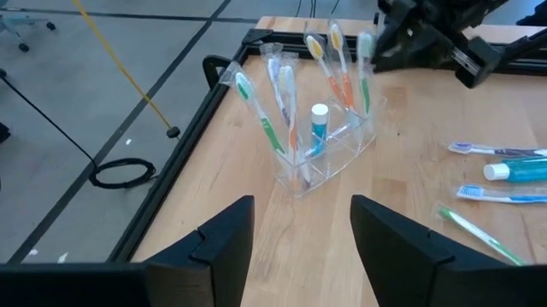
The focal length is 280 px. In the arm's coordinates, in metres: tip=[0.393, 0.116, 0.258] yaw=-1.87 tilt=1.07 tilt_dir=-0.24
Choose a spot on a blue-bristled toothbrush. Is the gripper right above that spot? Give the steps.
Blue-bristled toothbrush: pixel (472, 192)
Going straight down, the gripper lands: below the image
Offset right in the image ≈ 0.229 m
Offset up in the image ≈ 0.148 m
Image right, in the arm's axes = (cos(yaw), sin(yaw)) = (cos(-1.87), sin(-1.87)) = (-0.295, -0.956)
Image up, in the arm's axes = (-sin(yaw), cos(yaw)) = (0.956, -0.295)
Move = offset right * image right + offset up * image up = 0.229 * (-0.295, -0.956) + 0.148 * (0.956, -0.295) = (0.074, -0.263) m
New position = tip + move = (0.393, 0.116) + (0.074, -0.263) = (0.467, -0.147) m
Length of the move = sqrt(0.074^2 + (-0.263)^2) = 0.273 m
Lined up (within 0.02 m)? 0.273 >= 0.02, so no
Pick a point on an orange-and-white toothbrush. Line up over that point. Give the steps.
Orange-and-white toothbrush: pixel (314, 46)
Going straight down, the gripper lands: below the image
Offset right in the image ≈ 0.030 m
Offset up in the image ≈ 0.292 m
Image right, in the arm's axes = (cos(yaw), sin(yaw)) = (cos(-1.87), sin(-1.87)) = (-0.295, -0.956)
Image up, in the arm's axes = (-sin(yaw), cos(yaw)) = (0.956, -0.295)
Move = offset right * image right + offset up * image up = 0.030 * (-0.295, -0.956) + 0.292 * (0.956, -0.295) = (0.270, -0.115) m
New position = tip + move = (0.393, 0.116) + (0.270, -0.115) = (0.663, 0.001) m
Length of the move = sqrt(0.270^2 + (-0.115)^2) = 0.293 m
Lined up before moving (within 0.02 m)? 0.293 >= 0.02, so no
